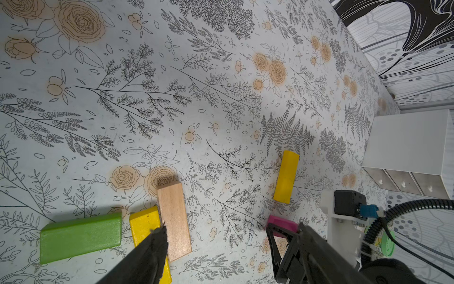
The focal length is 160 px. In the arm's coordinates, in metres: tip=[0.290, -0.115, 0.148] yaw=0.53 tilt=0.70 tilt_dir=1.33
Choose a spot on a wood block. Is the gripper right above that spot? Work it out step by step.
Wood block: pixel (171, 198)
Where the gripper would land: (179, 186)
Error right in the picture ≈ -0.010 m
Error up in the picture ≈ -0.014 m
Picture right, in the arm's axes = (cos(yaw), sin(yaw)) = (cos(0.53), sin(0.53)) = (0.863, 0.506)
Picture up, in the arm's axes = (-sin(yaw), cos(yaw)) = (-0.506, 0.863)
Move = error right × picture right + error up × picture up = -0.010 × (0.863, 0.506) + (-0.014) × (-0.506, 0.863) = (-0.002, -0.017) m
Goal = tip + move = (0.290, -0.115) + (-0.002, -0.017) = (0.288, -0.132) m
Length of the move = √((-0.002)² + (-0.017)²) = 0.017 m
Lined up (within 0.02 m)? 0.017 < 0.02, so yes
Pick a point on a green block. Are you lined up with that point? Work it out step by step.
Green block: pixel (71, 238)
Where the gripper would land: (179, 186)
Error right in the picture ≈ -0.103 m
Error up in the picture ≈ -0.035 m
Picture right, in the arm's axes = (cos(yaw), sin(yaw)) = (cos(0.53), sin(0.53)) = (0.863, 0.506)
Picture up, in the arm's axes = (-sin(yaw), cos(yaw)) = (-0.506, 0.863)
Move = error right × picture right + error up × picture up = -0.103 × (0.863, 0.506) + (-0.035) × (-0.506, 0.863) = (-0.071, -0.082) m
Goal = tip + move = (0.290, -0.115) + (-0.071, -0.082) = (0.219, -0.197) m
Length of the move = √((-0.071)² + (-0.082)²) = 0.108 m
Lined up (within 0.02 m)? 0.108 ≥ 0.02, so no
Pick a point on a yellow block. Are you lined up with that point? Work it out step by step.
Yellow block: pixel (290, 158)
Where the gripper would land: (179, 186)
Error right in the picture ≈ 0.206 m
Error up in the picture ≈ 0.025 m
Picture right, in the arm's axes = (cos(yaw), sin(yaw)) = (cos(0.53), sin(0.53)) = (0.863, 0.506)
Picture up, in the arm's axes = (-sin(yaw), cos(yaw)) = (-0.506, 0.863)
Move = error right × picture right + error up × picture up = 0.206 × (0.863, 0.506) + 0.025 × (-0.506, 0.863) = (0.165, 0.126) m
Goal = tip + move = (0.290, -0.115) + (0.165, 0.126) = (0.455, 0.011) m
Length of the move = √(0.165² + 0.126²) = 0.208 m
Lined up (within 0.02 m)? 0.208 ≥ 0.02, so no
